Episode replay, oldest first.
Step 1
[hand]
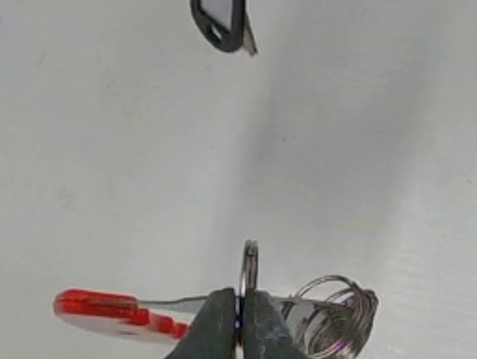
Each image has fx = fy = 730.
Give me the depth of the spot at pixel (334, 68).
39.9 centimeters
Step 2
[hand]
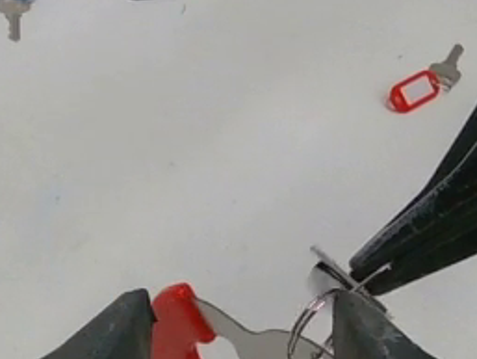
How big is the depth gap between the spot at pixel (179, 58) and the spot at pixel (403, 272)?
37.4 centimeters
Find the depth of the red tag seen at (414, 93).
54.1 centimeters
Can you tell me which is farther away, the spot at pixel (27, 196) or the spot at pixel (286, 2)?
the spot at pixel (286, 2)
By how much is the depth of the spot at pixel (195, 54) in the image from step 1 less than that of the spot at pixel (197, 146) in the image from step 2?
8.5 centimeters
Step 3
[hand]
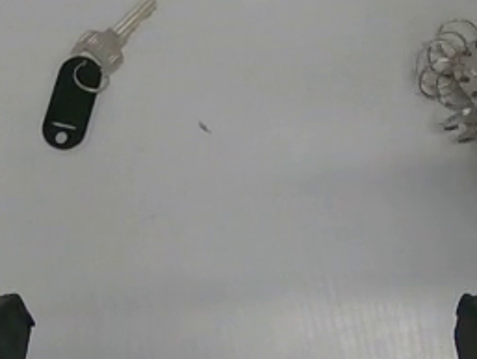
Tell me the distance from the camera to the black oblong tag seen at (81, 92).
36.1 centimeters
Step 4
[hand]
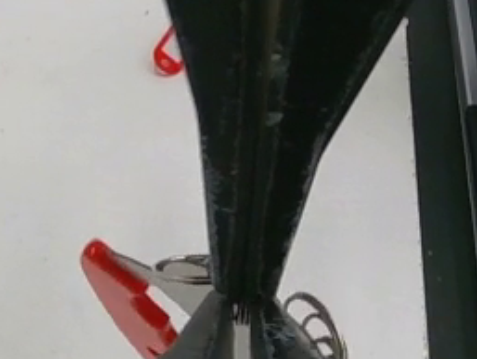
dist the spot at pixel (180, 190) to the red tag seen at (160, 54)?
10.4 centimeters
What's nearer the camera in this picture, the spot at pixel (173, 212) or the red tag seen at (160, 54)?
the spot at pixel (173, 212)
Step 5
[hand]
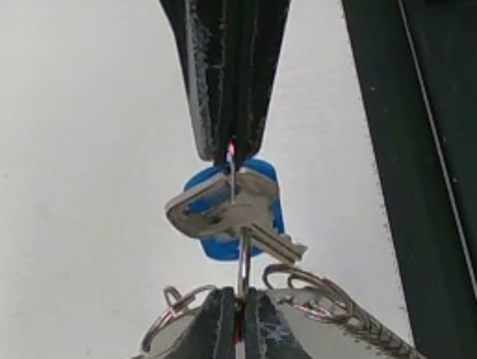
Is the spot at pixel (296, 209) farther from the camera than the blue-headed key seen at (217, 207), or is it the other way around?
the spot at pixel (296, 209)
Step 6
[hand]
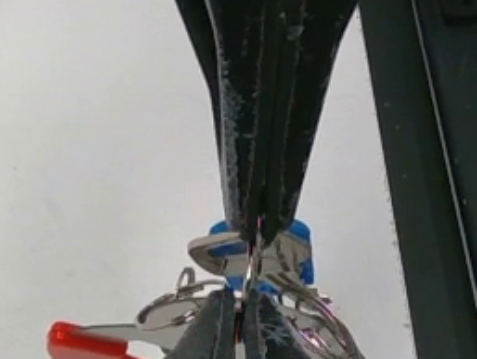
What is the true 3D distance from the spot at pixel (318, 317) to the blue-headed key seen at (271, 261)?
2.5 centimeters
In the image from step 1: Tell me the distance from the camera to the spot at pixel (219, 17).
22.9 centimeters
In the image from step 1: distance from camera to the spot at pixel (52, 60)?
41.6 centimeters
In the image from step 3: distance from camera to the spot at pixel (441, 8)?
37.7 centimeters
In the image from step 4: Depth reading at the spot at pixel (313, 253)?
40.7 centimeters
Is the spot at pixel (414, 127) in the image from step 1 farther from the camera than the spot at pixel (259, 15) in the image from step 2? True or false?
false
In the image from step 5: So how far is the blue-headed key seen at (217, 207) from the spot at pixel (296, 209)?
22.6 centimeters
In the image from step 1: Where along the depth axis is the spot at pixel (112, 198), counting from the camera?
38.9 centimeters
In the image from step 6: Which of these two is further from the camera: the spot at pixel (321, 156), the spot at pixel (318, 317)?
the spot at pixel (321, 156)
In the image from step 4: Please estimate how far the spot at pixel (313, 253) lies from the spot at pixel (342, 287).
2.6 centimeters
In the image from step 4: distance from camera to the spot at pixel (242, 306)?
13.9 centimeters
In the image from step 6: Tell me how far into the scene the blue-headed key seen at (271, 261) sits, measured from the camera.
15.6 centimeters
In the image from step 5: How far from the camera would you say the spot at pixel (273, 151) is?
40.3 centimeters
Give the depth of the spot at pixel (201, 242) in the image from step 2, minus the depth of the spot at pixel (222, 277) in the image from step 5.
7.4 centimeters
